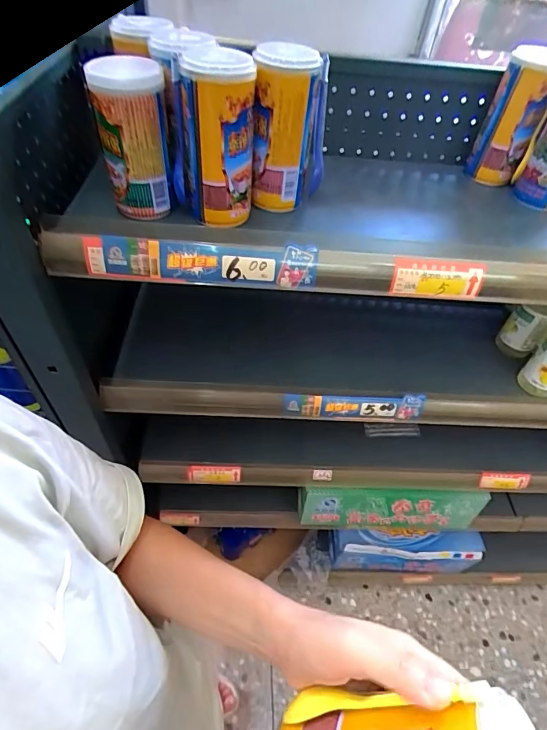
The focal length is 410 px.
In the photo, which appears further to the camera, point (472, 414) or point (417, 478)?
point (417, 478)

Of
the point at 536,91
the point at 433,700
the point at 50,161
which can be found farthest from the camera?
the point at 536,91

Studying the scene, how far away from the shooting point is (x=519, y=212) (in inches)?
21.16

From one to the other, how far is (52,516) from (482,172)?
2.100 feet

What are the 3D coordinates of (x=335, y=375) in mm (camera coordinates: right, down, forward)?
(94, 15, 617)

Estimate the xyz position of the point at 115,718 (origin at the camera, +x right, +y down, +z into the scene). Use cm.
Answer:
(-10.0, 22.5, 25.9)

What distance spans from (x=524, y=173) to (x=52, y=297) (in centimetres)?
59.7

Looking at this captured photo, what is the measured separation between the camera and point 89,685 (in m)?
0.241

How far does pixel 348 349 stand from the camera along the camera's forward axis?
25.85 inches

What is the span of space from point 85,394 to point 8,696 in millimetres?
382

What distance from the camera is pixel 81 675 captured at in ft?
0.782

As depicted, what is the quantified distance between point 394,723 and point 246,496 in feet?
2.413

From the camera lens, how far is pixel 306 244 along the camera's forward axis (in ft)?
1.316

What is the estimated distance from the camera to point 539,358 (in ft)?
2.014

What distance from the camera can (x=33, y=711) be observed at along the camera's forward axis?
0.209 metres

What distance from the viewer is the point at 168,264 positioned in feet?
1.302

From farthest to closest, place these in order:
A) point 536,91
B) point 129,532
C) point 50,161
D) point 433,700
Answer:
point 536,91 > point 50,161 > point 129,532 > point 433,700

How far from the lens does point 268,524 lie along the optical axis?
986 mm

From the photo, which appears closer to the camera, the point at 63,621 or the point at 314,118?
the point at 63,621

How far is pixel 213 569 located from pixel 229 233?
307 millimetres

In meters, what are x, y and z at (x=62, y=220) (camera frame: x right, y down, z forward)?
(-0.194, -0.133, 0.374)

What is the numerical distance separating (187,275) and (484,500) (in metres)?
0.831

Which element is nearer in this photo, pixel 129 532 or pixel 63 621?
pixel 63 621
